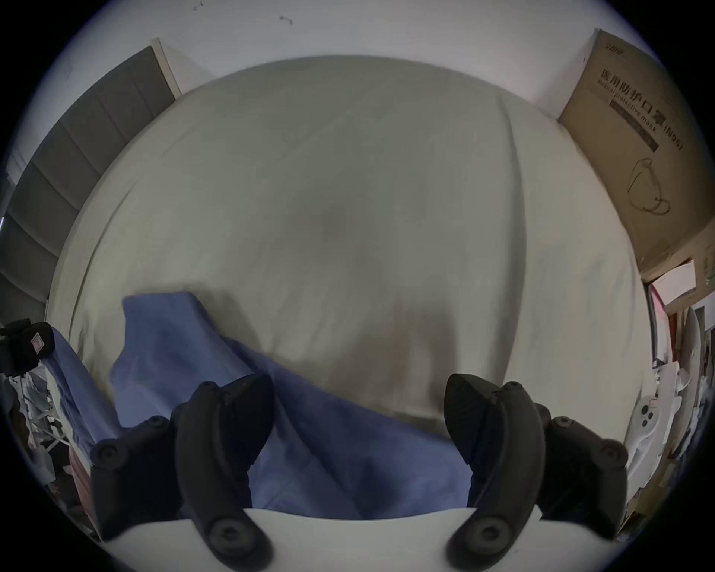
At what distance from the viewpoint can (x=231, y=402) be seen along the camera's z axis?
2.53 inches

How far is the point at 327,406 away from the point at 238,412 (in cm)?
4.2

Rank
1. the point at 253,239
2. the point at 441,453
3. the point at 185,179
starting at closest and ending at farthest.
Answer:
the point at 441,453
the point at 253,239
the point at 185,179

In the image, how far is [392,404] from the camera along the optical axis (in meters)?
0.09

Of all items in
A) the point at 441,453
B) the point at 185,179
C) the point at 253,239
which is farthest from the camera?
the point at 185,179

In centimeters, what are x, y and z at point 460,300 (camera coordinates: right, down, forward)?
(5.9, 0.8, 11.2)

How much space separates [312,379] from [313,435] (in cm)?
3.0

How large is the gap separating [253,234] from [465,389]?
0.15 m

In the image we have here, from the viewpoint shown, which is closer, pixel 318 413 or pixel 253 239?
pixel 318 413

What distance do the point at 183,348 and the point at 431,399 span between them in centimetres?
14.9

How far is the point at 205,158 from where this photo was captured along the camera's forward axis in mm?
161

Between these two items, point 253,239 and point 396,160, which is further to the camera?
point 396,160

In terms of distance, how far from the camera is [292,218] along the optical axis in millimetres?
130

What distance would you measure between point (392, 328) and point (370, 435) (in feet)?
0.18

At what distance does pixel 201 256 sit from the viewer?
4.76 inches

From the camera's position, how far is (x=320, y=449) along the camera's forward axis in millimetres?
85

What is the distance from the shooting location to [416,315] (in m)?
0.11

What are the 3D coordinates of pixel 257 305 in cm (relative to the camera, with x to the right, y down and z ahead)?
(-5.6, 1.1, 11.0)

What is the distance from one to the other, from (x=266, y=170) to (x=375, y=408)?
0.608 ft

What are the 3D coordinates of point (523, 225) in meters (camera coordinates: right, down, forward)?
(0.137, -0.050, 0.134)

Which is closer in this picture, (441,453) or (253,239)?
(441,453)

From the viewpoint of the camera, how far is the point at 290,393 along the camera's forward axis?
3.73 inches

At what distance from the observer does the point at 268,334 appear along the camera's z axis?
105mm
